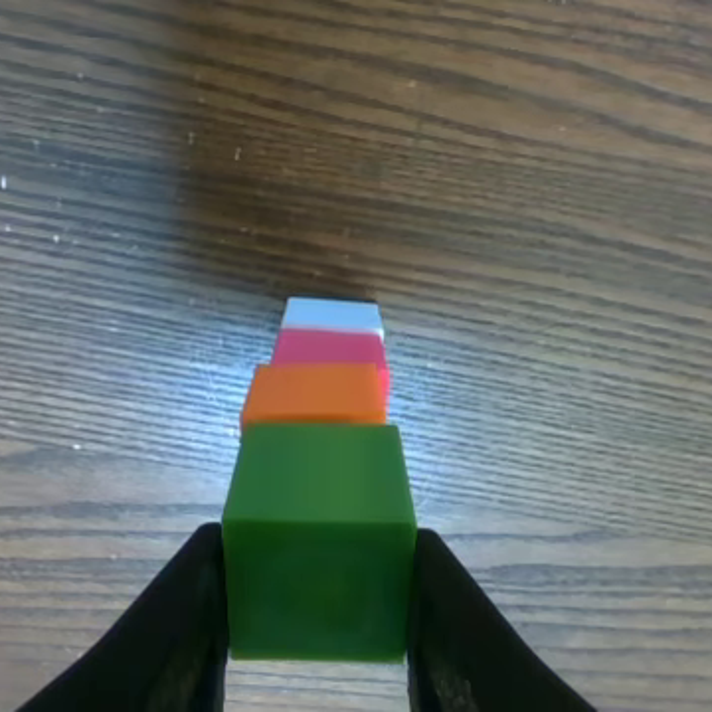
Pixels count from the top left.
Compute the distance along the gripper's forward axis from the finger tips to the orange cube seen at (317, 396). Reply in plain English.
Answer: The gripper's remaining advance to be level with the orange cube seen at (317, 396) is 1.1in.
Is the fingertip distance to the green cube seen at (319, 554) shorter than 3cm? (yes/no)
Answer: yes
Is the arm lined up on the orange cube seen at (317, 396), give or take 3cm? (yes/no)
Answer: yes
